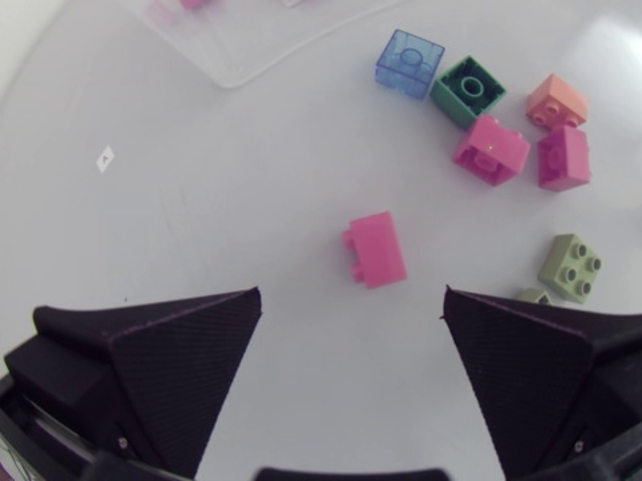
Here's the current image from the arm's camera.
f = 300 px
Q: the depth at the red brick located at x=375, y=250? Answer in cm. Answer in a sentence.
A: Seen from the camera, the red brick located at x=375, y=250 lies at a depth of 13.1 cm.
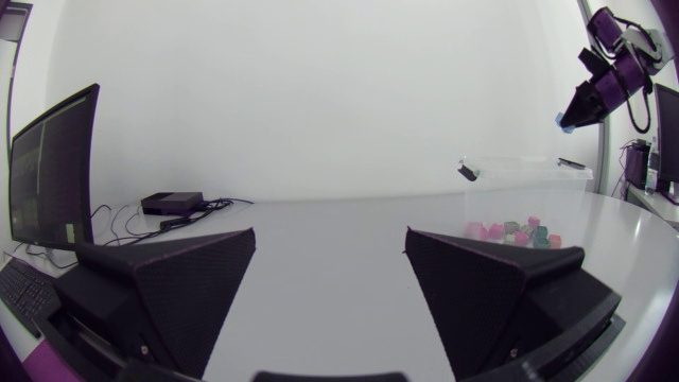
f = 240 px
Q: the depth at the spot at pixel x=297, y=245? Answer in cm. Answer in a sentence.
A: Seen from the camera, the spot at pixel x=297, y=245 lies at a depth of 50.9 cm.
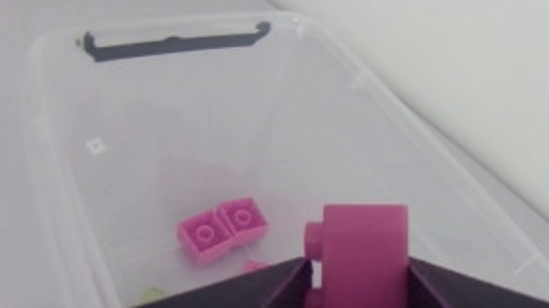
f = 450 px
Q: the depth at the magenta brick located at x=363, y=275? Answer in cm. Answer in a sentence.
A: Seen from the camera, the magenta brick located at x=363, y=275 lies at a depth of 9.8 cm.
